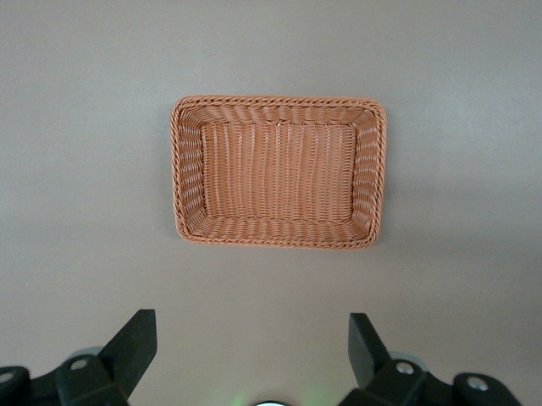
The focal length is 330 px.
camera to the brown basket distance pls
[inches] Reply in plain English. I'd say 20.3 inches.
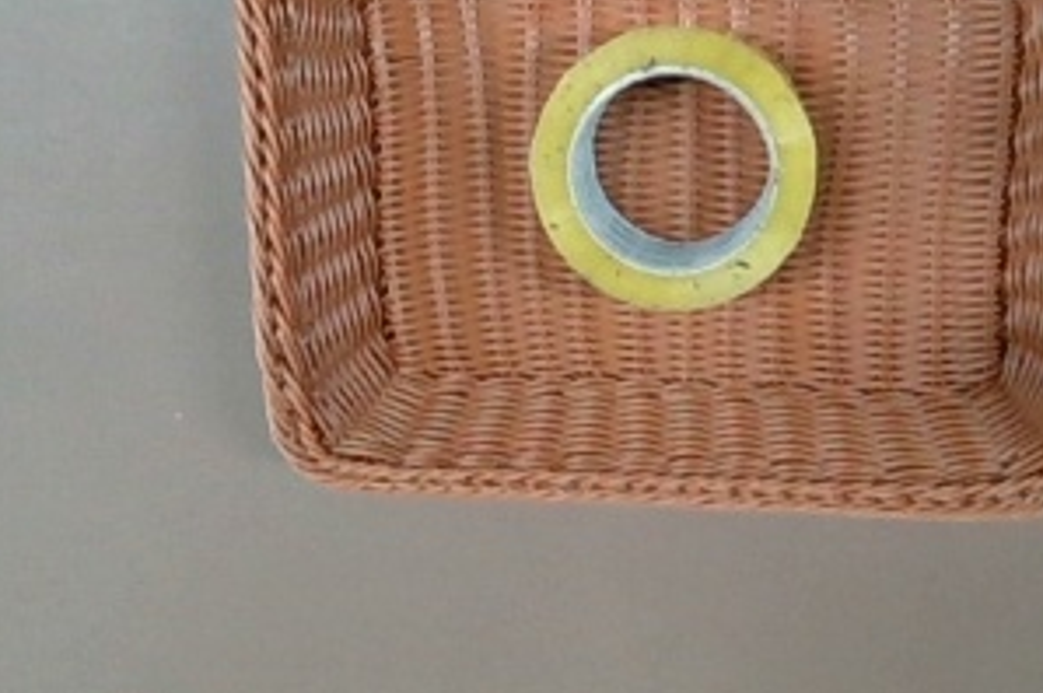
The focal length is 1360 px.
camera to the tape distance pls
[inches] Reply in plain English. I'd say 21.5 inches.
